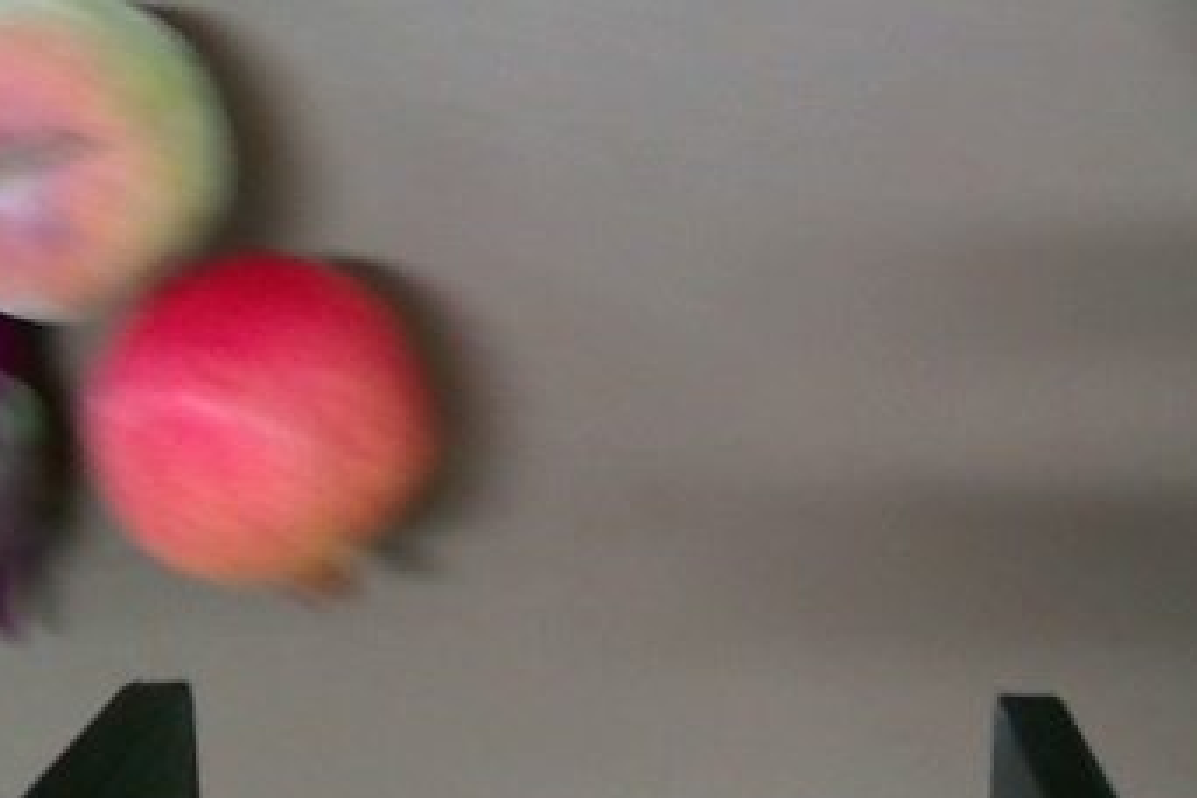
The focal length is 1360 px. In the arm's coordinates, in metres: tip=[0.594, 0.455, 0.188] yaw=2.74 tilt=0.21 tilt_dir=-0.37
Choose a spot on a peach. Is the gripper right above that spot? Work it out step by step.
Peach: pixel (36, 131)
Going straight down, the gripper lands at: (797, 372)
Error right in the image ≈ -0.165 m
Error up in the image ≈ 0.064 m
Image right, in the arm's axes = (cos(yaw), sin(yaw)) = (cos(2.74), sin(2.74)) = (-0.920, 0.391)
Image up, in the arm's axes = (-sin(yaw), cos(yaw)) = (-0.391, -0.920)
Move = error right × image right + error up × image up = -0.165 × (-0.920, 0.391) + 0.064 × (-0.391, -0.920) = (0.127, -0.123) m
New position = tip + move = (0.594, 0.455) + (0.127, -0.123) = (0.721, 0.332) m
Length of the move = √(0.127² + (-0.123)²) = 0.177 m
Lined up (within 0.02 m)? 0.177 ≥ 0.02, so no
